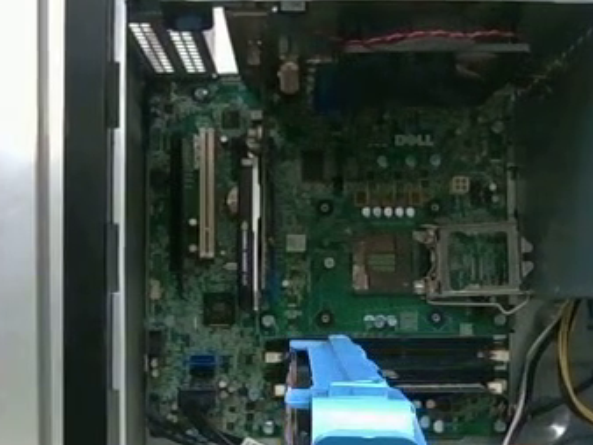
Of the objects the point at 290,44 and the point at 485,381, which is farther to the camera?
the point at 485,381

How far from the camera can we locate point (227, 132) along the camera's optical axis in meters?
0.48

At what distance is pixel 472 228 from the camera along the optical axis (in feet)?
1.52

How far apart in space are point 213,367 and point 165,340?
0.120ft

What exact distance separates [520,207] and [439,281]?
7.4 cm

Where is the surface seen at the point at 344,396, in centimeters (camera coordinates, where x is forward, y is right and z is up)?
(12.2, 0.9, -3.1)

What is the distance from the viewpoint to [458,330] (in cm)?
46.6

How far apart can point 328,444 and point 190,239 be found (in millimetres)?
372

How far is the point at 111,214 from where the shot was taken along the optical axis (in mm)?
321

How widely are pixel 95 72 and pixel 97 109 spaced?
0.02m

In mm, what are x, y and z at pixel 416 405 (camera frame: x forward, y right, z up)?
(446, 78, -120)

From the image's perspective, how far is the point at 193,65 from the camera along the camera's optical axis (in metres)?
0.46

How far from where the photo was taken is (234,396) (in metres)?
0.46

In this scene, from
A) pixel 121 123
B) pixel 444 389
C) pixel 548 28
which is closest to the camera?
pixel 121 123

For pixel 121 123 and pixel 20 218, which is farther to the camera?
pixel 20 218

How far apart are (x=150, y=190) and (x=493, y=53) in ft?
0.79

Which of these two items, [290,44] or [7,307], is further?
[7,307]

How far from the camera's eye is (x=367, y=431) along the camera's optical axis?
0.10 metres

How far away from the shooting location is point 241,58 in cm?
44.5

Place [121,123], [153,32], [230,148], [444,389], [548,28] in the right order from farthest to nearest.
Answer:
1. [230,148]
2. [444,389]
3. [153,32]
4. [548,28]
5. [121,123]

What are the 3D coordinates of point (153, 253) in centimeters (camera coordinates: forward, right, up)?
(47.2, -9.7, -2.1)

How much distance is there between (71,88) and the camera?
32.3 cm

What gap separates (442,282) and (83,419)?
25.2 cm
